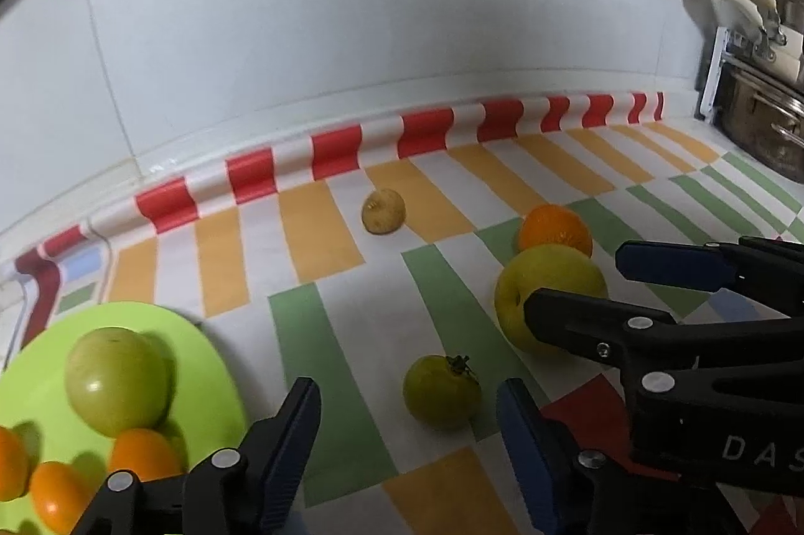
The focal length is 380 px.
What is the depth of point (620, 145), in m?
0.33
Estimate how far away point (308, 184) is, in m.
0.28
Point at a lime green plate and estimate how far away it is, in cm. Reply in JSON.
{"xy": [206, 419], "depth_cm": 13.0}
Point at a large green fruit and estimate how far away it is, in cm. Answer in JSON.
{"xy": [117, 380], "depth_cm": 11.4}
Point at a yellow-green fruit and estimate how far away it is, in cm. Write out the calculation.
Pixel: (442, 391)
Edges: (402, 392), (481, 392)
Size in the image = 481 − 402 = 79 px
Real size ≈ 2.9 cm
Depth = focal length × real size / size in the image = 380 × 2.9 / 79 = 13.9 cm
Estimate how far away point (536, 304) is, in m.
0.12
